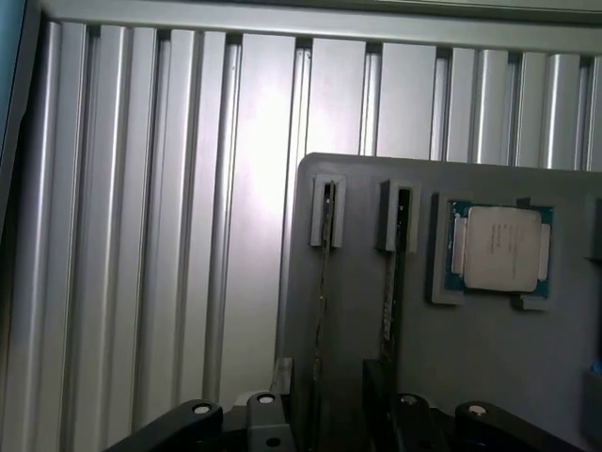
Question: Straight-line distance, the grey holder at (489, 376) to pixel (344, 280) (millimeters)? Roughly is fine. Answer in a sentence.
Answer: The 3D distance between the grey holder at (489, 376) and pixel (344, 280) comes to 94 mm.

Question: how far is it the ram at (323, 272) to the processor at (499, 247)
Use millimeters. Roughly is fine. Answer in a sentence.
Answer: As the crow flies, the ram at (323, 272) to the processor at (499, 247) is 90 mm.

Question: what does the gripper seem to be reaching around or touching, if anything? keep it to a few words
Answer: the thin upright boards

Question: What's the depth to the processor at (499, 247) (millimeters)? Roughly is fine. Answer in a sentence.
Answer: The depth of the processor at (499, 247) is 186 mm.

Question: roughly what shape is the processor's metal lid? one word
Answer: square

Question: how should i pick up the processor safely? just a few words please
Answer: gently, by its edges

